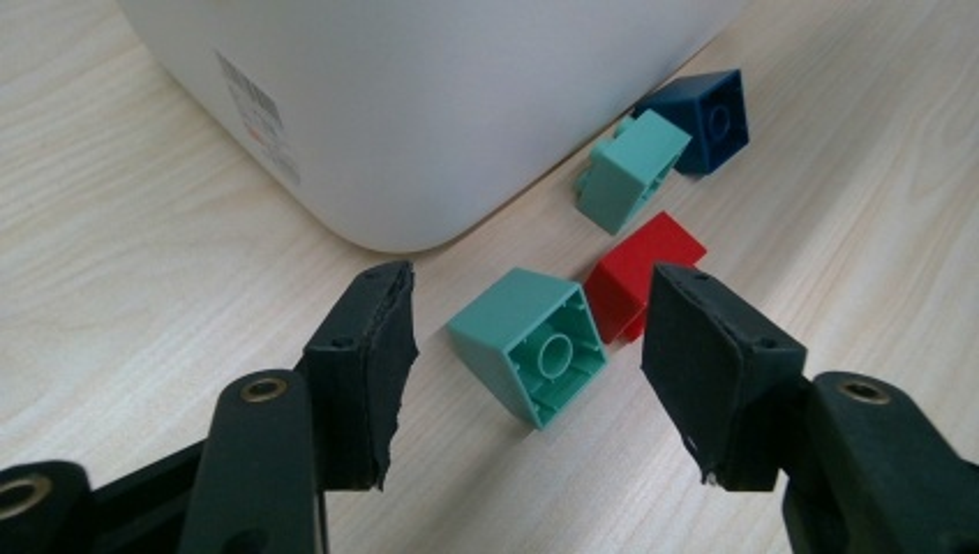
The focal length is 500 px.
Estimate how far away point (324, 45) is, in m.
0.094
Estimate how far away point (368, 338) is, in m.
0.078
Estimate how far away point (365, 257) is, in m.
0.173
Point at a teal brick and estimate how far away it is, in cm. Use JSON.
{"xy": [532, 342], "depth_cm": 14.2}
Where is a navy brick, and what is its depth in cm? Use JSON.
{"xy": [705, 114], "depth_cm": 19.7}
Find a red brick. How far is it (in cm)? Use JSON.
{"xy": [636, 278], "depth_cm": 14.5}
